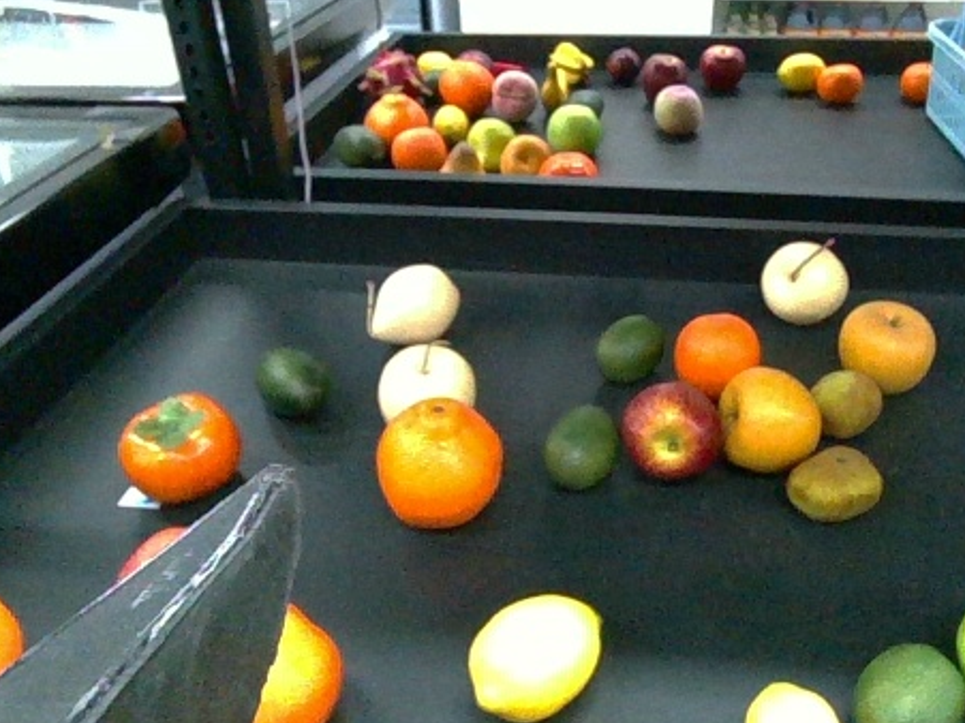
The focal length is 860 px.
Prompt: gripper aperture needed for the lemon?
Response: 8.0 cm.

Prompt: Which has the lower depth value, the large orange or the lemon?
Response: The lemon.

